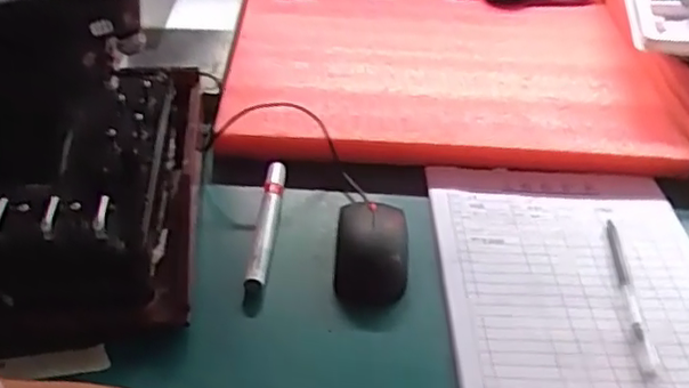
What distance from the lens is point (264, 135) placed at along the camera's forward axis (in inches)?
24.49

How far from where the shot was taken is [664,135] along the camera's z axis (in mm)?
630

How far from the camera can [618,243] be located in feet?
1.88

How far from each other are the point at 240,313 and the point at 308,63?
30.4 cm

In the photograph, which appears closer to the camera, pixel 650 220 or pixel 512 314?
pixel 512 314

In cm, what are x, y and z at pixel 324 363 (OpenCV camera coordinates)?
(-1.4, 11.5, 48.4)

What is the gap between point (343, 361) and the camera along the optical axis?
1.588ft

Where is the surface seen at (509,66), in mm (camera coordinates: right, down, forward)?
(168, -129, 726)

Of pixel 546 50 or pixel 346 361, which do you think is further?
pixel 546 50

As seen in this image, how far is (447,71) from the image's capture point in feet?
2.35

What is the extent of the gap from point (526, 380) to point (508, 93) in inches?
12.27

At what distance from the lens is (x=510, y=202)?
603 mm

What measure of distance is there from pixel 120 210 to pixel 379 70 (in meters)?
0.33

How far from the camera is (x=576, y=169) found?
63.2 centimetres

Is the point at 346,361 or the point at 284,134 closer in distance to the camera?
the point at 346,361

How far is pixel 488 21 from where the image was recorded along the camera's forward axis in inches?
31.36

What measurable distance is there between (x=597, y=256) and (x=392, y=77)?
0.27 meters

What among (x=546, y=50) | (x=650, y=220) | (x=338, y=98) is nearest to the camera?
(x=650, y=220)

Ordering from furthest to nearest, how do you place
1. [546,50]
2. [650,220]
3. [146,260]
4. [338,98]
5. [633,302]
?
[546,50]
[338,98]
[650,220]
[633,302]
[146,260]

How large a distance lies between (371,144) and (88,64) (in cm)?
23.6

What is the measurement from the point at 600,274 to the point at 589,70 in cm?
25.9

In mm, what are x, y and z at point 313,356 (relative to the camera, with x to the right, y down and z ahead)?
(-21, 111, 486)

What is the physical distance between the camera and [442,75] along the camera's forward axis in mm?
712
